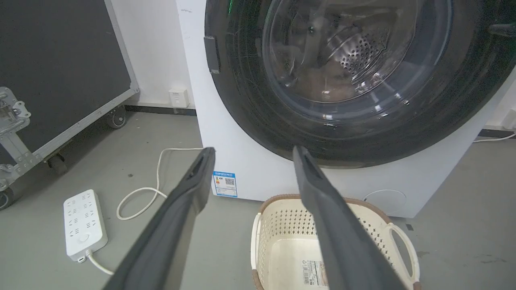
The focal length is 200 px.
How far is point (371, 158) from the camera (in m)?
0.402
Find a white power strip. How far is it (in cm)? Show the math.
Position in the image: (85, 230)
Endpoints: (65, 231), (103, 221)
Apparent span = √((103 - 65)² + (231 - 221)²) = 39 px
True span ≈ 10.9 cm
Distance from the camera = focal length × true span / apparent span = 200 × 10.9 / 39 = 55.9 cm
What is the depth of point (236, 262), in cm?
50.2
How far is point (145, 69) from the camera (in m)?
1.021
